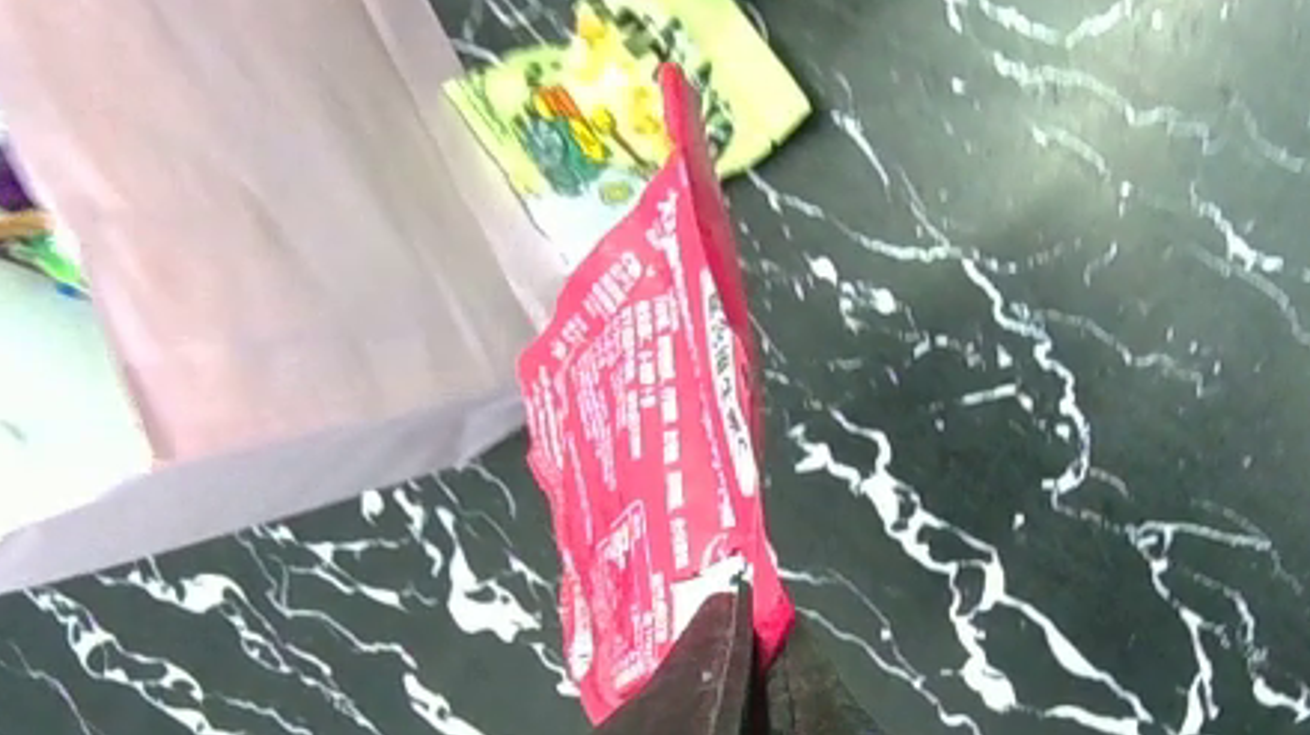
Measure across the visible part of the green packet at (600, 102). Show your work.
Physical size ≈ 9.4 cm
Edges: (507, 173), (733, 3)
Size in the image = sqrt((733 - 507)^2 + (173 - 3)^2) = 283 px
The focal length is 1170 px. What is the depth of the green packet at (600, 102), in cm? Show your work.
Distance = focal length * physical size / size in the image = 1170 * 9.4 / 283 = 38.9 cm
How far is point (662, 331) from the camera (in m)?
0.16
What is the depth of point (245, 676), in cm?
49.8
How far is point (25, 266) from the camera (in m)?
0.33
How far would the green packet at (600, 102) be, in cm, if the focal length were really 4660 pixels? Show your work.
Distance = focal length * physical size / size in the image = 4660 * 9.4 / 283 = 154.8 cm
